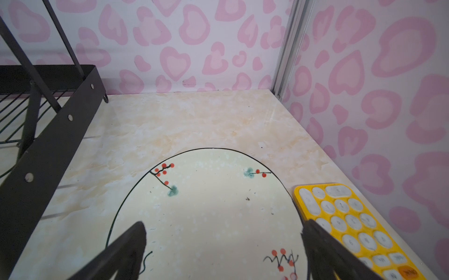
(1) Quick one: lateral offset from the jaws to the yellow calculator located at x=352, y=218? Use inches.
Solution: right by 6.2 inches
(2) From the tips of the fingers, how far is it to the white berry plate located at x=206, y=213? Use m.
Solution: 0.106 meters
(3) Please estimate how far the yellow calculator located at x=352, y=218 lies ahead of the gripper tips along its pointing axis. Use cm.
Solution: 6.5 centimeters
